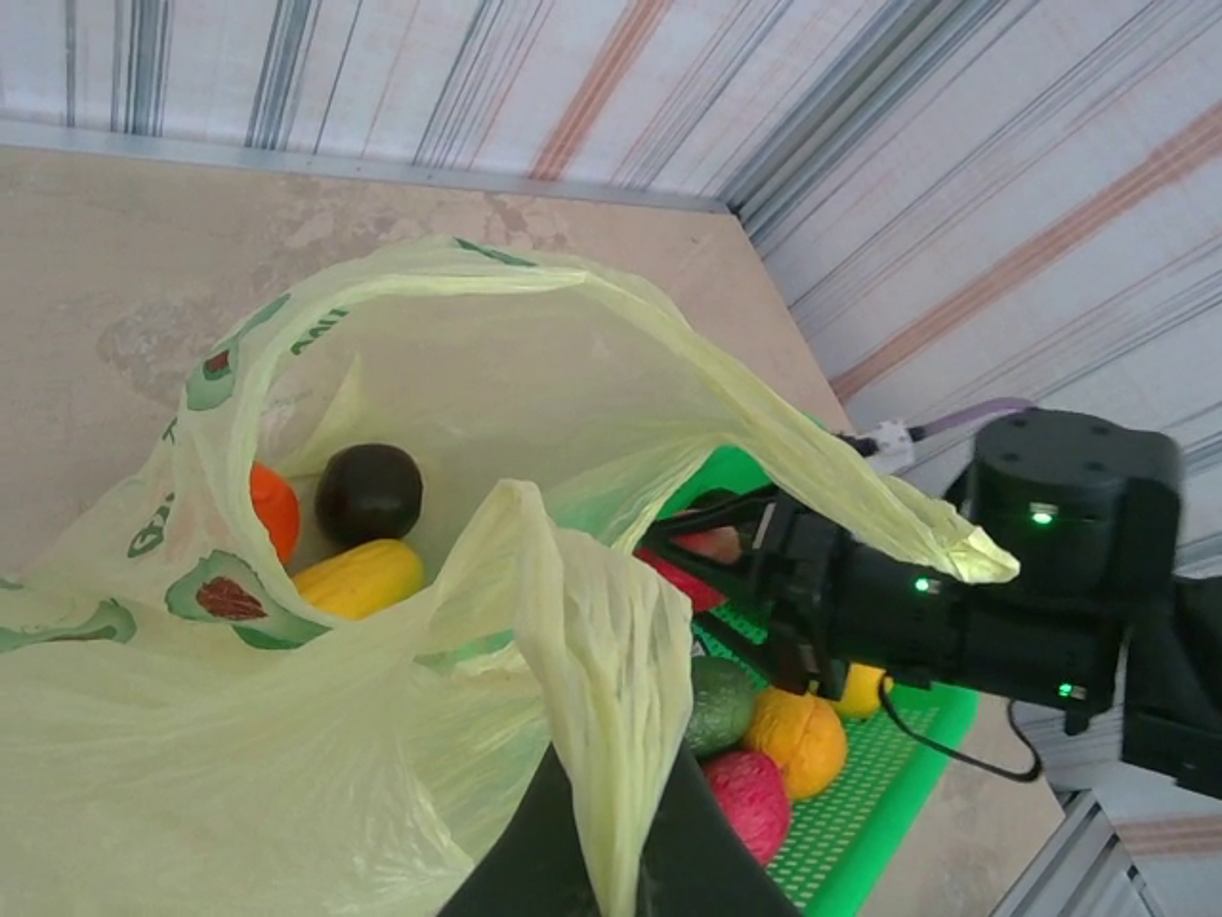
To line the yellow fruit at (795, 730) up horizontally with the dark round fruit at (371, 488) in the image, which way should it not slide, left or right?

Right

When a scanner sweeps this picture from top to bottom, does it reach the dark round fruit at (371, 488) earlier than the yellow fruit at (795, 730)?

Yes

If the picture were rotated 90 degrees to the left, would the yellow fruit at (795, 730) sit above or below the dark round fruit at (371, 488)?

Above

